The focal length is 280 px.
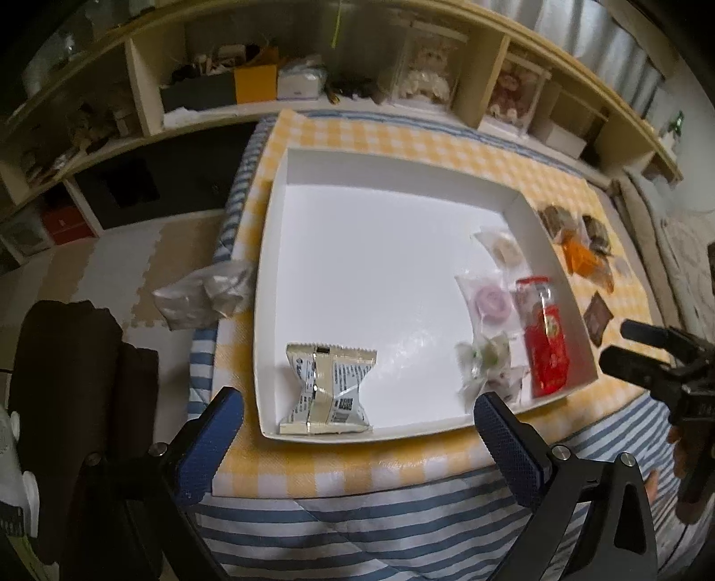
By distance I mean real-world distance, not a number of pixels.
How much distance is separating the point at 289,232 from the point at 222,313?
10.8 cm

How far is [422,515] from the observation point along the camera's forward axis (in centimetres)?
17.6

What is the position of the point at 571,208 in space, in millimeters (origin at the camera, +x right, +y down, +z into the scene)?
(443, -217, 418)

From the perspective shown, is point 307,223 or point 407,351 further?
point 307,223

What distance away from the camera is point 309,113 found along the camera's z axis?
0.39 m

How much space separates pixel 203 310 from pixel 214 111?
0.49 metres

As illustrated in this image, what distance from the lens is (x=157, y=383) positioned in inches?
15.40

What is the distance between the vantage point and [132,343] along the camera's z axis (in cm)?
43.2

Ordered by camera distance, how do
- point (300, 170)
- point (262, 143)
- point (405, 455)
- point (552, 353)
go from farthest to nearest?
point (262, 143)
point (300, 170)
point (552, 353)
point (405, 455)

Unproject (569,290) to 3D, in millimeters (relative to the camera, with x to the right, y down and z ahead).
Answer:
(246, -26, 255)

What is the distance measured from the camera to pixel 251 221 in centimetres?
25.3

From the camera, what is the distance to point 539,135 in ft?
1.76

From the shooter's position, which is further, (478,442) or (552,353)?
(552,353)

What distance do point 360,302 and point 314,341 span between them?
55 mm

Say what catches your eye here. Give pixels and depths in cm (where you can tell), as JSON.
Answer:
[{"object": "orange packet", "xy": [581, 257], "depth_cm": 33.3}, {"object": "cloth", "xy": [402, 133], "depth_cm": 39.2}, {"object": "brown packet", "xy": [597, 315], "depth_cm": 30.5}, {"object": "white tray", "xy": [277, 223]}, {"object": "silver packet", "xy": [328, 389], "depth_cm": 18.0}, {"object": "green-white wrapped sweet", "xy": [484, 357], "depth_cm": 24.0}]

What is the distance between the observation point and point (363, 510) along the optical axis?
0.564 ft

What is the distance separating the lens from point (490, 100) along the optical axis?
47.0 centimetres

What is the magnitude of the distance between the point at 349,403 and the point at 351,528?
0.10 meters
